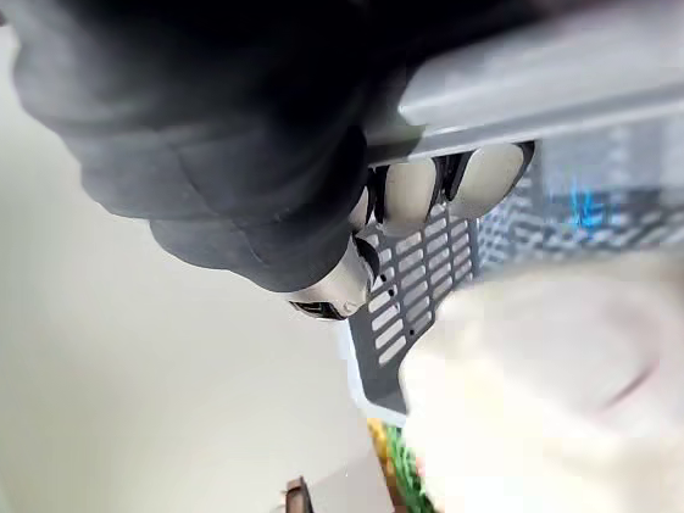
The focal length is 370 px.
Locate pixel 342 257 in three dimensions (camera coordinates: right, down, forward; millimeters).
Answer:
(0, 0, 85)

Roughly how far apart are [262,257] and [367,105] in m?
0.034

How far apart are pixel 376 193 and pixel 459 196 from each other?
0.072 feet

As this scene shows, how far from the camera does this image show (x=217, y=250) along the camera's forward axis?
70 millimetres

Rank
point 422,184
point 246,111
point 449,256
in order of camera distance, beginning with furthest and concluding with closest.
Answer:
1. point 449,256
2. point 422,184
3. point 246,111

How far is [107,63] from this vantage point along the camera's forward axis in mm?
42

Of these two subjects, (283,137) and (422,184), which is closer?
(283,137)

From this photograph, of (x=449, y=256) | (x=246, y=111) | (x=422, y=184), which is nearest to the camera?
(x=246, y=111)

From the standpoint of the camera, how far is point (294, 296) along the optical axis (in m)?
0.093

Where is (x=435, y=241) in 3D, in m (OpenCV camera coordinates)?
(0.085, -0.013, 0.335)

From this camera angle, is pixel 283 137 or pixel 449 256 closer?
pixel 283 137

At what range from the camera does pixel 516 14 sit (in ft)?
0.179

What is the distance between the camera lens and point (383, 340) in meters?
0.329

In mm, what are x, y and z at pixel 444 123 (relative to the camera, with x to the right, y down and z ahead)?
(19, -24, 68)

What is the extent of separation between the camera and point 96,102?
0.147ft

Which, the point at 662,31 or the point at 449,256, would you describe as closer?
the point at 662,31

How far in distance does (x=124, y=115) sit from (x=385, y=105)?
4.3cm

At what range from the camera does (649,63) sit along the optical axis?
52 mm

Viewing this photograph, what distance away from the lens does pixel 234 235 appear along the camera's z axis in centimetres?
6.6

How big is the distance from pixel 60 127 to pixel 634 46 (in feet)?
0.260

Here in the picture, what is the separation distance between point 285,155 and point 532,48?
4.0 cm

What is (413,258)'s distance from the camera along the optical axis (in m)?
0.325
